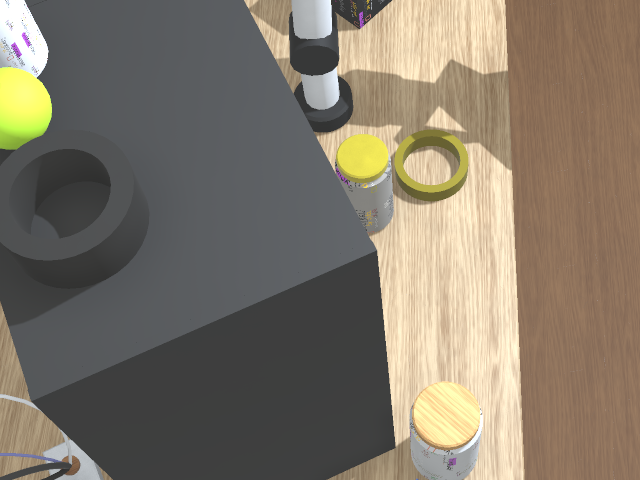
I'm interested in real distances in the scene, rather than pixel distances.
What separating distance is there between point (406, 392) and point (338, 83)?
444mm

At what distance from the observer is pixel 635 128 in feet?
7.170

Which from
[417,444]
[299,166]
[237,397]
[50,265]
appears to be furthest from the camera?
[417,444]

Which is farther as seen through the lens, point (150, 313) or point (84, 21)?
point (84, 21)

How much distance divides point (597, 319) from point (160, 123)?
1356 mm

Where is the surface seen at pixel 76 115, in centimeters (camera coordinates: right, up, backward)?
(-19.9, 10.2, -85.2)

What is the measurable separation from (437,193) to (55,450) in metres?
0.574

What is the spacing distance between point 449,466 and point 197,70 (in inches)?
20.87

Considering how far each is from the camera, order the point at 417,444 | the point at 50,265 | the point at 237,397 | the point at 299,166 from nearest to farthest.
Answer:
the point at 50,265 → the point at 299,166 → the point at 237,397 → the point at 417,444

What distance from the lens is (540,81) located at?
7.418ft

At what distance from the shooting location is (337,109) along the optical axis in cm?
141.6

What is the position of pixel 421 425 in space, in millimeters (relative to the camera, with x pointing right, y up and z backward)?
(106, -194, -1090)

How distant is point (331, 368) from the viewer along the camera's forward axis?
93.1 cm

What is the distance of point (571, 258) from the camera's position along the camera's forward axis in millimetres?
2062

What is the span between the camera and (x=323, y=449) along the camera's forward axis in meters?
1.119

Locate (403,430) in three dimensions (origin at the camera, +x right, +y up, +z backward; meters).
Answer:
(0.099, -0.227, -1.239)

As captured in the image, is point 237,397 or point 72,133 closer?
point 72,133

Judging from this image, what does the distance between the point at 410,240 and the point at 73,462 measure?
19.71 inches

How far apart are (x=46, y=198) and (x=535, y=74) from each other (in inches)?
64.51

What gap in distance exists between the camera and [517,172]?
2163 millimetres

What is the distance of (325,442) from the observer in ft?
3.614

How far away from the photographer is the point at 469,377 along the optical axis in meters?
1.262
